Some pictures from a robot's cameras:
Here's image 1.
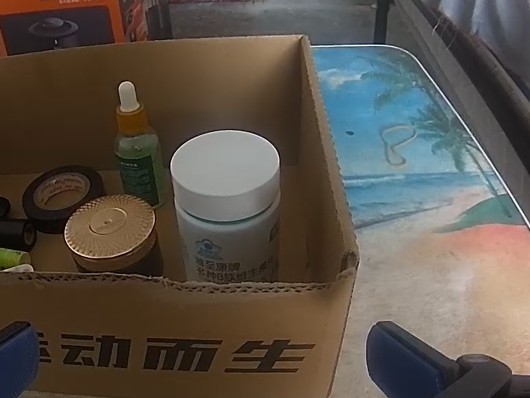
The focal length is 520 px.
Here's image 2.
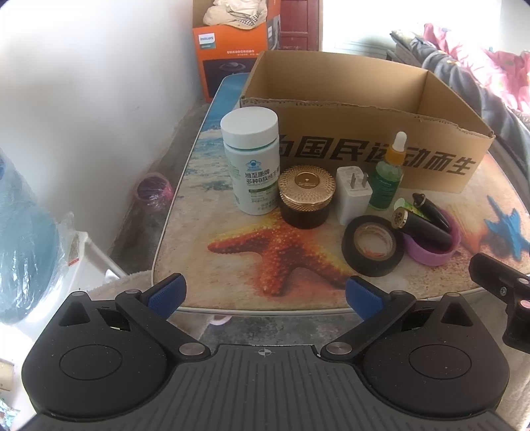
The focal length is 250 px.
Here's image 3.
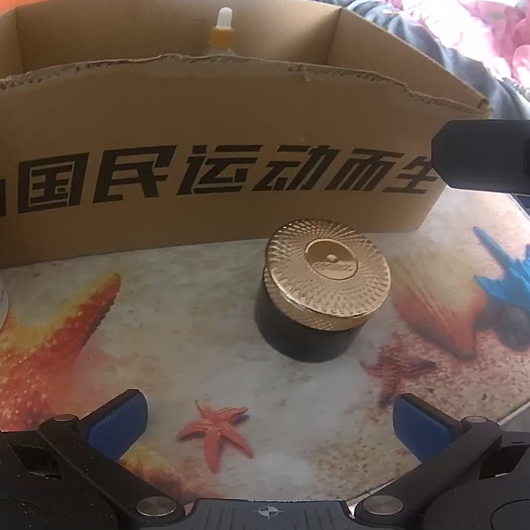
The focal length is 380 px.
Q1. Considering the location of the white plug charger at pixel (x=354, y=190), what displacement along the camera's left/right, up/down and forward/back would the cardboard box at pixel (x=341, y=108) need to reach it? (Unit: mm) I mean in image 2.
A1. right: 13, down: 75, forward: 15

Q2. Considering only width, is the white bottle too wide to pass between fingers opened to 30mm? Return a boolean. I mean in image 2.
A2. True

